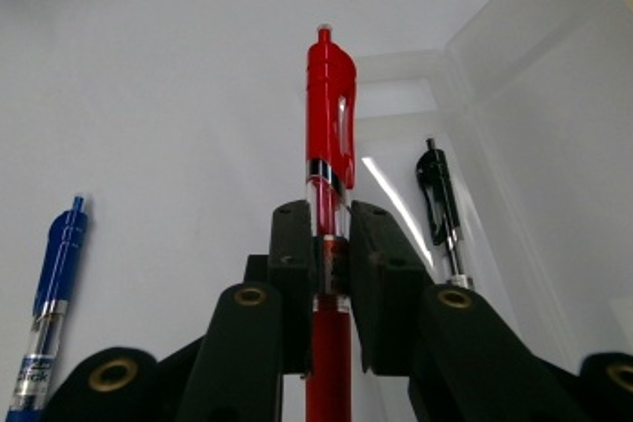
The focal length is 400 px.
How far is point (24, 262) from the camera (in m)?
0.19
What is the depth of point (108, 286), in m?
0.18
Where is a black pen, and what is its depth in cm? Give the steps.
Position in the image: (439, 204)
Endpoints: (427, 218), (457, 211)
Size in pixels = √((457 - 427)² + (218 - 211)²) = 31 px
True size ≈ 1.4 cm
Distance from the camera = focal length × true size / size in pixels = 400 × 1.4 / 31 = 18.1 cm
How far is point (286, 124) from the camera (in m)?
0.22
